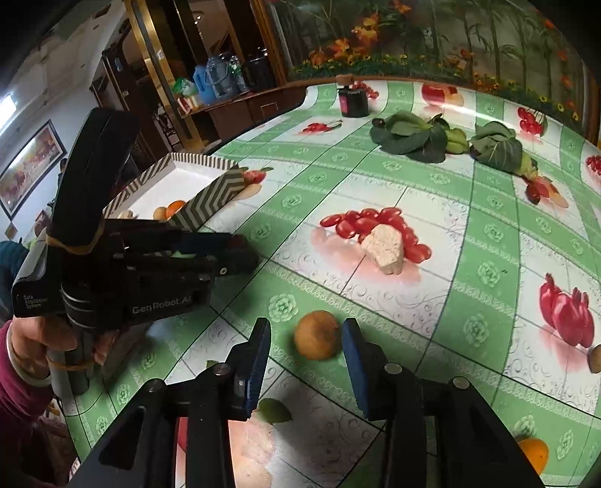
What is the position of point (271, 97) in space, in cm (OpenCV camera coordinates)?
(-19.0, -106.3, 115.4)

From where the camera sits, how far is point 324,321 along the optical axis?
11.4cm

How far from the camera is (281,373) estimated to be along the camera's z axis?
0.132 metres

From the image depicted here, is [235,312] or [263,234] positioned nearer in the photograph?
[235,312]

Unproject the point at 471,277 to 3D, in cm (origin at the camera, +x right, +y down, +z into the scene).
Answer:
(12.5, 0.8, 13.8)

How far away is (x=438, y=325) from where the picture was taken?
126 millimetres

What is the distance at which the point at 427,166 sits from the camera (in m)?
0.231

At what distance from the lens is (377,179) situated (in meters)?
0.230

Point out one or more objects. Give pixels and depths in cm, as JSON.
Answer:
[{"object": "tray", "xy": [188, 176], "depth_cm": 33.9}]

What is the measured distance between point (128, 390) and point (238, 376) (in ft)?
0.529

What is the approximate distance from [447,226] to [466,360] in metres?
0.115

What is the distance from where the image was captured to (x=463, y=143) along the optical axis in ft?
0.739

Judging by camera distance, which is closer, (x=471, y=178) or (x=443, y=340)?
(x=443, y=340)

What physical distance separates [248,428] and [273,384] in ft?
0.109

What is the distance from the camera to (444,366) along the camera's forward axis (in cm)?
11.0

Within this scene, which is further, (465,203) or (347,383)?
(465,203)

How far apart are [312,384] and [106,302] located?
118mm

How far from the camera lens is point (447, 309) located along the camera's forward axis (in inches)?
5.13
